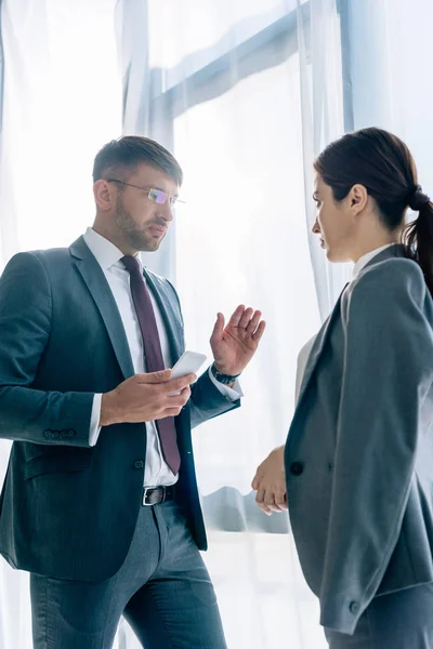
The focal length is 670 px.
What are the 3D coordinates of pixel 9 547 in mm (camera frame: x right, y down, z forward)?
(-453, 488, 1459)

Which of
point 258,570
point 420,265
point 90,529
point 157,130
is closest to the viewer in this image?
point 420,265

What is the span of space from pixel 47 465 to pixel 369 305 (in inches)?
31.3

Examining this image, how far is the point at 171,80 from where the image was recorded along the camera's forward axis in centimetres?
231

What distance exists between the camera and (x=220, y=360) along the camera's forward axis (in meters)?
1.68

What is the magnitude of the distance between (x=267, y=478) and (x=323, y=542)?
206mm

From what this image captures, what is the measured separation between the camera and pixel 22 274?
4.86 ft

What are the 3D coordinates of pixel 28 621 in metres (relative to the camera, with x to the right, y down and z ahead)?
(-0.69, 1.09, 2.45)

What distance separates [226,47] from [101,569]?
62.6 inches

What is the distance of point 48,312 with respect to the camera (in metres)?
1.46

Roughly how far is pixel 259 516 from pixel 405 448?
40.6 inches

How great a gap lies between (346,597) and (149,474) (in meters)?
0.62

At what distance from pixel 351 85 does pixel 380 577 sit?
1.28 m

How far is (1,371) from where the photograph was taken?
139 centimetres

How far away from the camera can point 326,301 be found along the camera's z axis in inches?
68.7

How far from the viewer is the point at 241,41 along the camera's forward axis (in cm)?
205

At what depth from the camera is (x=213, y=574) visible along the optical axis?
2033 millimetres

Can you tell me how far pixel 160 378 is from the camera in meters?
1.33

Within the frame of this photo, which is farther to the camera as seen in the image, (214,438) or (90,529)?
(214,438)

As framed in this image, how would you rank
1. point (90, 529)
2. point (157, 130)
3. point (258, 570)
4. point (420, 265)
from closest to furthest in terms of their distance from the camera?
point (420, 265) < point (90, 529) < point (258, 570) < point (157, 130)

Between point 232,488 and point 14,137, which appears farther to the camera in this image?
point 14,137

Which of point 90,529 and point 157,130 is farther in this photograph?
point 157,130

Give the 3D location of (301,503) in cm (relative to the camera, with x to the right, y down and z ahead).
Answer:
(14, 29, 110)
